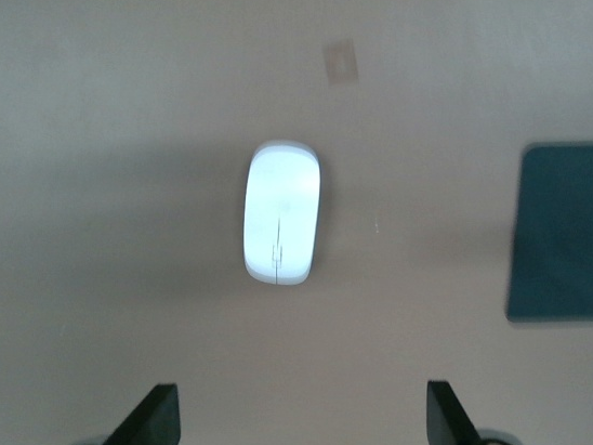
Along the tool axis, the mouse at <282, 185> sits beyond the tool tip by 18.5 cm.
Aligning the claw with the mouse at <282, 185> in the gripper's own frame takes 2.9 cm left and 8.3 cm up.
